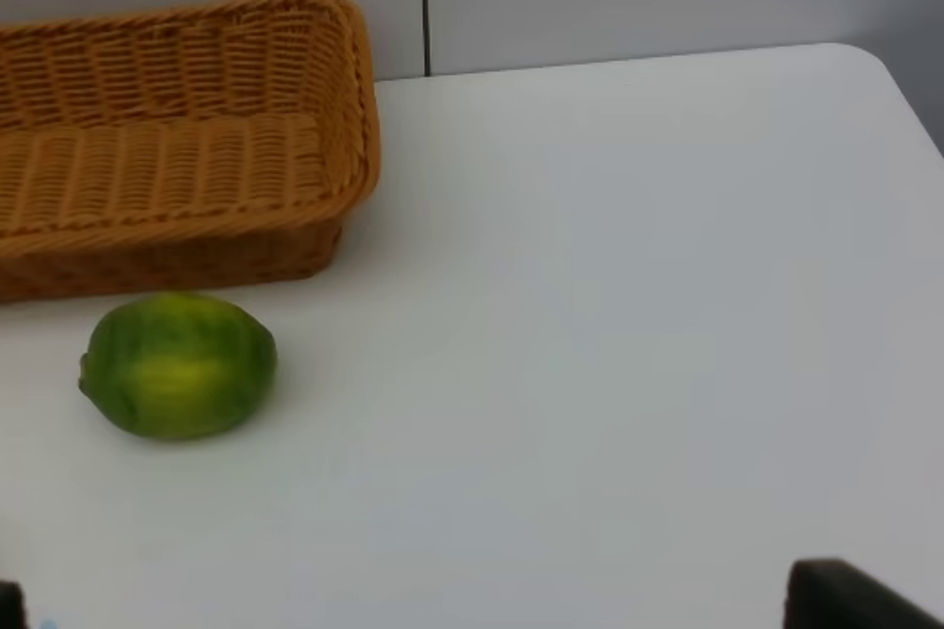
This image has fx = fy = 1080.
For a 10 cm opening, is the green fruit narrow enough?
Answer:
Yep.
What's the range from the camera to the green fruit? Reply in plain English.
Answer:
In camera coordinates, the green fruit has a depth of 45.3 cm.
